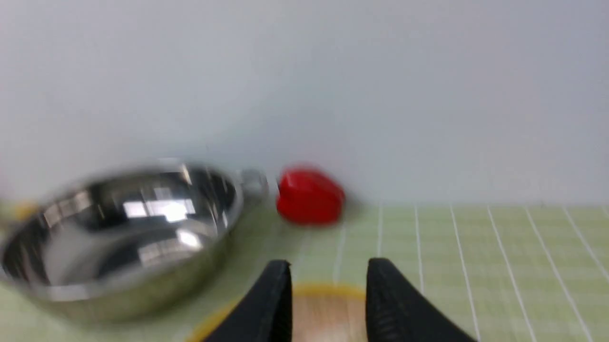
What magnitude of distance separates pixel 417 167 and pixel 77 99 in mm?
491

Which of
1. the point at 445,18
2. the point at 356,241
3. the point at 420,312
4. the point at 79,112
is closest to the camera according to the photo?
the point at 420,312

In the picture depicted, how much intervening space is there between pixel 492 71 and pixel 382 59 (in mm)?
130

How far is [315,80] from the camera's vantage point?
561 millimetres

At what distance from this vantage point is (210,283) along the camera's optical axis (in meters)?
0.495

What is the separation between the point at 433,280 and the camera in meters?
0.462

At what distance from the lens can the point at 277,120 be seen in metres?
0.597

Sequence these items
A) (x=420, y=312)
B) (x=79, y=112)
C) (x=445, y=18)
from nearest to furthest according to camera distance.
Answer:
(x=420, y=312) < (x=445, y=18) < (x=79, y=112)

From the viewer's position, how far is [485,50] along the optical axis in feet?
1.654

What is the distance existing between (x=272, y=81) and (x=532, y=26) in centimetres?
31.3

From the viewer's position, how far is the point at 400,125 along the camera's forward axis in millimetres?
571

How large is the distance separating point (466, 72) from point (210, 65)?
0.325m

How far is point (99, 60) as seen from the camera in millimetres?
589

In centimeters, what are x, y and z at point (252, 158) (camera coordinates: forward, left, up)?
(63.2, 9.0, 2.9)

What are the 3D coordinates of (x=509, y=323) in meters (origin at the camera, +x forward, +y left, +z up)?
(0.398, -0.179, -0.133)

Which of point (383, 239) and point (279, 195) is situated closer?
point (383, 239)

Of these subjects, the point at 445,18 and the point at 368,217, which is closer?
the point at 445,18

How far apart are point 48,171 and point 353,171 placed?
18.94 inches

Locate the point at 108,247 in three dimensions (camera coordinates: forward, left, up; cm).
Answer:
(57.8, 27.4, -9.2)

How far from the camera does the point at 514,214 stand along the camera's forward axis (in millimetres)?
560

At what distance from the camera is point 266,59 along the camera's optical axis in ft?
1.823

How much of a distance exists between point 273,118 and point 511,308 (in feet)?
1.212

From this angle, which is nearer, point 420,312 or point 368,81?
point 420,312
